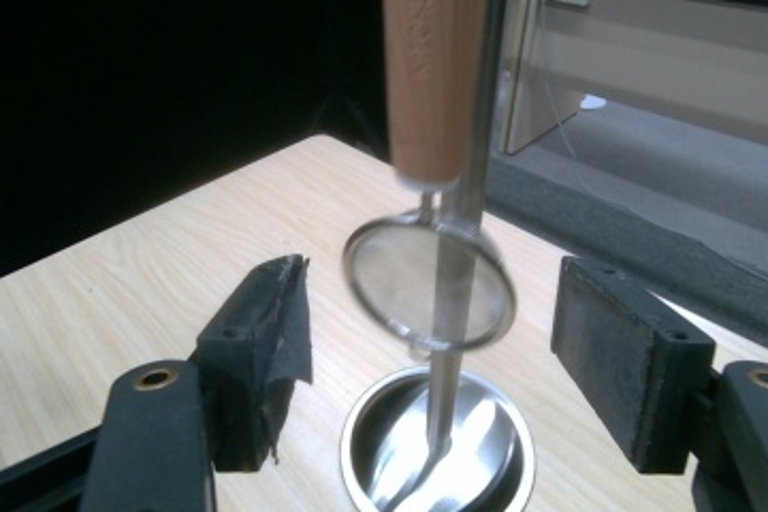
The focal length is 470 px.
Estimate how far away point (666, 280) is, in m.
1.450
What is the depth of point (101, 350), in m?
0.429
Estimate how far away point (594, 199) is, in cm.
177.1
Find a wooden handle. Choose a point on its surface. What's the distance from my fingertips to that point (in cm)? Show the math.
Where the fingertips would meet: pixel (424, 282), depth ≈ 11.2 cm
Wooden handle: pixel (434, 26), depth ≈ 12.2 cm
Ahead = object depth - fingertip depth = 12.2 - 11.2 = 1.0 cm
Right of the fingertips ≈ 0.4 cm
Down from the fingertips ≈ -6.7 cm
Distance = √(ahead² + right² + down²) = √(1.0² + 0.4² + (-6.7)²) = 6.8 cm
